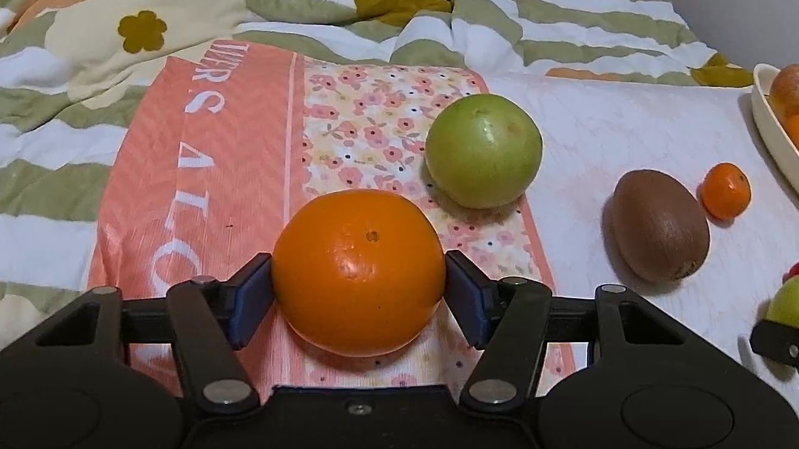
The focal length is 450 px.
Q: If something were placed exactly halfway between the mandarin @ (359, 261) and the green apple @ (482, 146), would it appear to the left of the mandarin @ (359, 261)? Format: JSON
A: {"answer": "no"}
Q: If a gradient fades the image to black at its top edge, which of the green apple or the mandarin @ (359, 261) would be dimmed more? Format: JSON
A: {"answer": "the green apple"}
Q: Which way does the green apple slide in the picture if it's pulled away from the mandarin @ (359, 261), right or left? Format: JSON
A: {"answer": "right"}
